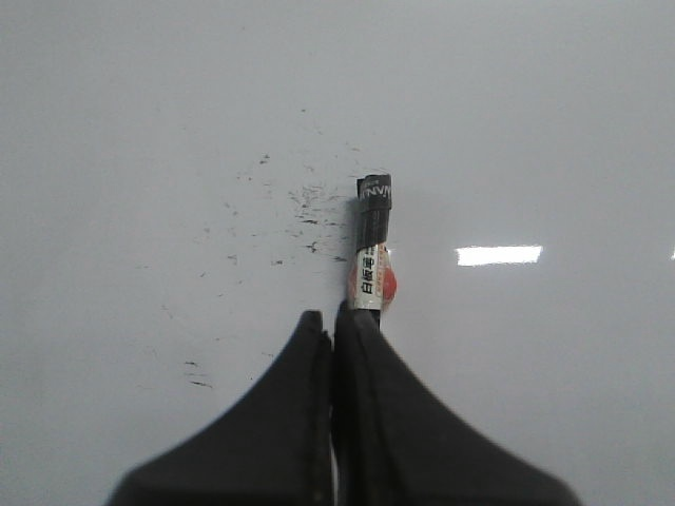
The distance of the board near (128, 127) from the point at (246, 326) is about 152 millimeters.
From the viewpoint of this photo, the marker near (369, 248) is 302 millimeters away.
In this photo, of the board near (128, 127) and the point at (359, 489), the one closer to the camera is the point at (359, 489).
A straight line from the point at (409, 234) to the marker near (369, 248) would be 40 millimeters long.
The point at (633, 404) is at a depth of 316 millimeters.
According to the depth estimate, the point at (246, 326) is 324 millimeters from the camera.
